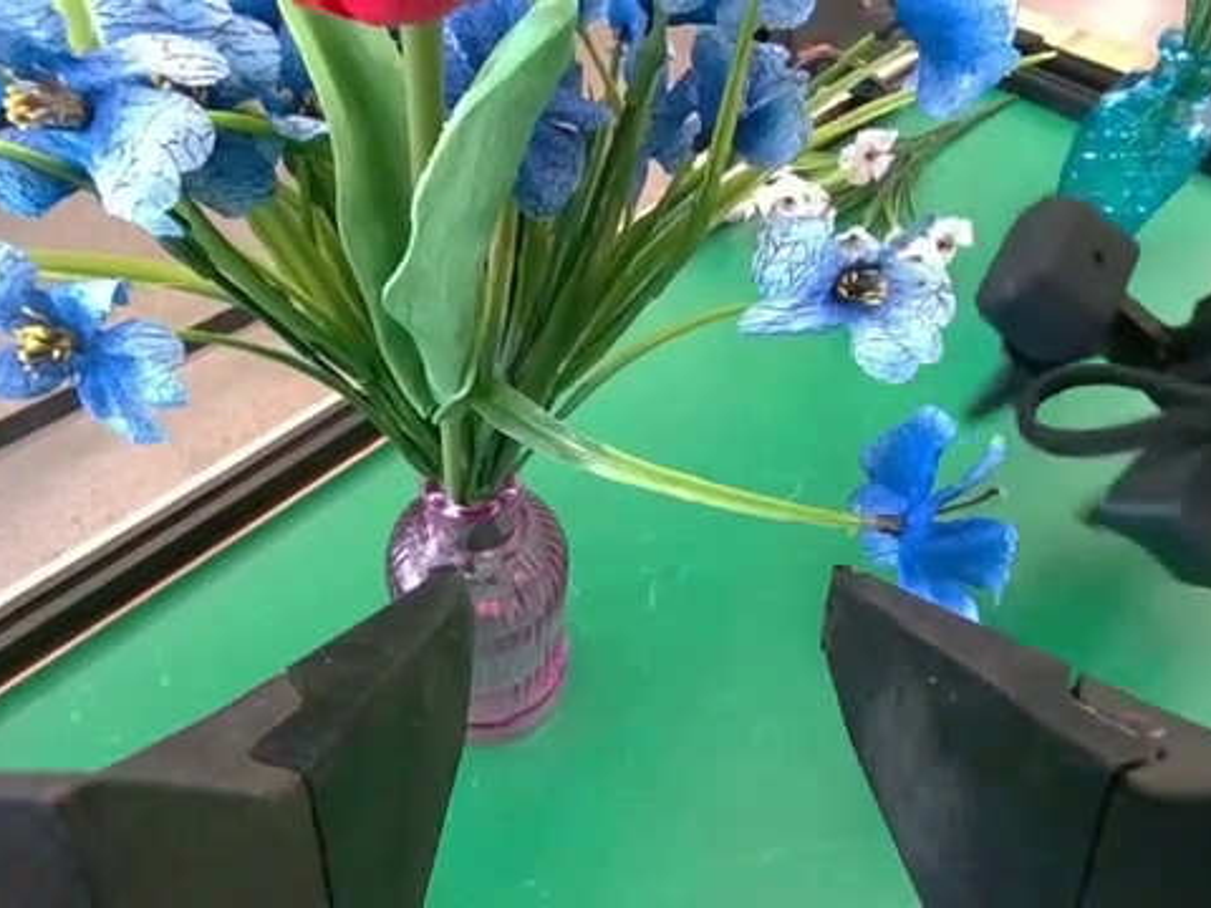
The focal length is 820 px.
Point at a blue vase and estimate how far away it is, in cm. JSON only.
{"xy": [1156, 124], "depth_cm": 47.2}
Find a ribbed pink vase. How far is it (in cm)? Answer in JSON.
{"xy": [500, 541], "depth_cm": 24.2}
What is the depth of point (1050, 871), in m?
0.064
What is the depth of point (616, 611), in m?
0.352
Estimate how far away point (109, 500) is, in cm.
136.8
